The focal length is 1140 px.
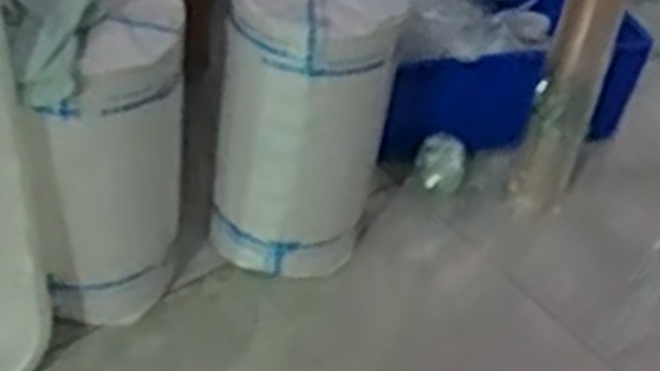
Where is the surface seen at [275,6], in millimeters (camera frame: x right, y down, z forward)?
(-80, -260, 1639)

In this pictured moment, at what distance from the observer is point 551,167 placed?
201.3cm

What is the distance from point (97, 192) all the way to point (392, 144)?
0.634m

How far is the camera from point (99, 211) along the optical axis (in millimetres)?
1653

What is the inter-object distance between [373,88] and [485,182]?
1.509 ft

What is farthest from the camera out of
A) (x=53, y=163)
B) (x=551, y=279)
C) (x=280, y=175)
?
(x=551, y=279)

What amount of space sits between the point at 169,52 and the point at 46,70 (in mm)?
165

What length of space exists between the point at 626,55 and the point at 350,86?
582 mm

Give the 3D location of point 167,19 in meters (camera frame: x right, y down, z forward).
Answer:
(-0.226, -0.229, 1.560)

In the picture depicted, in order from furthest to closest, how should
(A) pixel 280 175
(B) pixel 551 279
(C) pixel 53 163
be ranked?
(B) pixel 551 279, (A) pixel 280 175, (C) pixel 53 163

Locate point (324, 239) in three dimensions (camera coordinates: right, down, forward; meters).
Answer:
(-0.009, 0.087, 1.867)

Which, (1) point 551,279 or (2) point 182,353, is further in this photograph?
(1) point 551,279

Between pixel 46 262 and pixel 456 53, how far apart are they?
0.873m

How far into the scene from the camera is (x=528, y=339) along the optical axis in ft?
6.056

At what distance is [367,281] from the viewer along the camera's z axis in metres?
1.916

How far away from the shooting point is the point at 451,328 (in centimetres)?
188.3

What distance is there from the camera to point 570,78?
1.892m

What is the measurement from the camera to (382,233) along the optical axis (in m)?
2.049

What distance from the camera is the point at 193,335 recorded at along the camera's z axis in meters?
1.779

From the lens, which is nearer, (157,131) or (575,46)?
(157,131)

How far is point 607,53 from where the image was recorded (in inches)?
73.11

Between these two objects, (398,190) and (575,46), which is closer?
(575,46)

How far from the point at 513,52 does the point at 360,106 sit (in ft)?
1.518
